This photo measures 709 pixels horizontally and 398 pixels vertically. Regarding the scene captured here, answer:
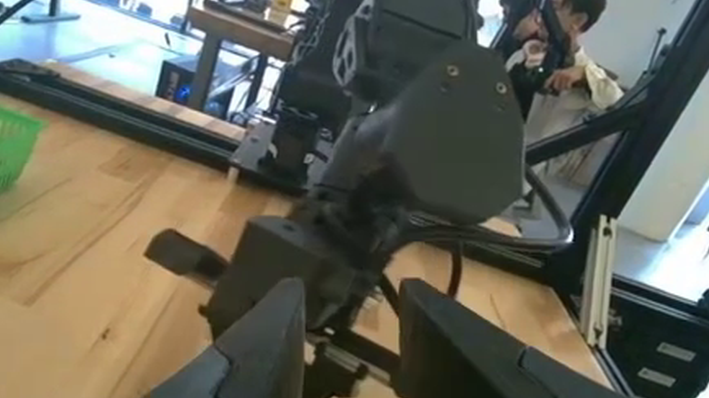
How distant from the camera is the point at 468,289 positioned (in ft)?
1.91

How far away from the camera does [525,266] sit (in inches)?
26.24

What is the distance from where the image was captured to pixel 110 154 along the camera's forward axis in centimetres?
56.1

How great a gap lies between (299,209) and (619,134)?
463mm

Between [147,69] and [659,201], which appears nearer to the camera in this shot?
[147,69]

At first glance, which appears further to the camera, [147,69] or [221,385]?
[147,69]

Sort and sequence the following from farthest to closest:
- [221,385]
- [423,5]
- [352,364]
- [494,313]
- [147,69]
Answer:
[147,69] > [494,313] > [423,5] > [352,364] > [221,385]

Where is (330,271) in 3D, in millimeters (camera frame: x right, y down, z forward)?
(-11, 31, 227)

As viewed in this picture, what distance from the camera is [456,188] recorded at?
21.9cm

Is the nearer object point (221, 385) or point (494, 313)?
point (221, 385)

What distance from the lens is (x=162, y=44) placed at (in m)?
3.95

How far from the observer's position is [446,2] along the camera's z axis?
0.30 metres

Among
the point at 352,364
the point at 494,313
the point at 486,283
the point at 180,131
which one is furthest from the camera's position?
the point at 180,131

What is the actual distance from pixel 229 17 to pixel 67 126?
1.39 meters

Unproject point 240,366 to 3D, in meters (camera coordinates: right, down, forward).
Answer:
(-0.014, 0.021, 0.066)

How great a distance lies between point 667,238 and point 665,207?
24.5cm

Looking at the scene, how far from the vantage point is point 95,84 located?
714mm

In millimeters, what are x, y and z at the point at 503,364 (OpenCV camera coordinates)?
(19, 22, 71)

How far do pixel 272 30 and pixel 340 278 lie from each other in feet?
6.15

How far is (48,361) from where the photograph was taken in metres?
0.29

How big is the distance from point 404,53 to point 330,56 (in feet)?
0.92

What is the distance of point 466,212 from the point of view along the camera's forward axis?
21.8 centimetres

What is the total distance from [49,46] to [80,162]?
3.26 m
